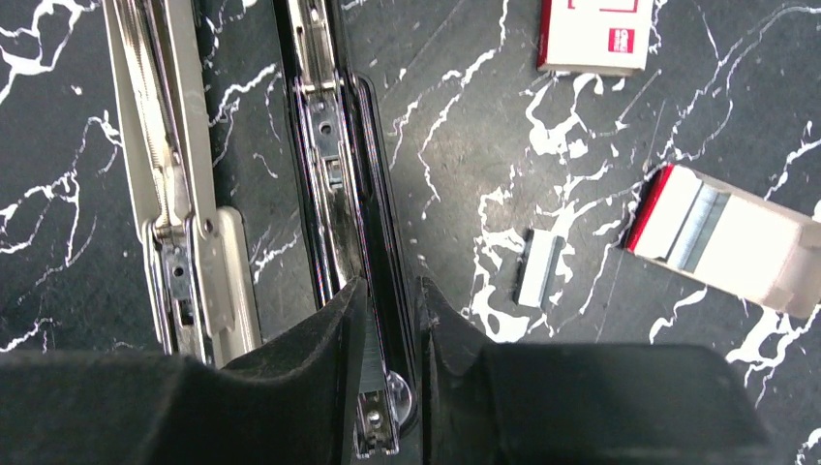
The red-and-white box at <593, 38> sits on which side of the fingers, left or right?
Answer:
right
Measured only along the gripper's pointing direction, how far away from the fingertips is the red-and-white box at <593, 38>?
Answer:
3.0 in
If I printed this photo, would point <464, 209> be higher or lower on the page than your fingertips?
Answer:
higher
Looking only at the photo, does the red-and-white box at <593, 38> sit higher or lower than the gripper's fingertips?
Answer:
higher
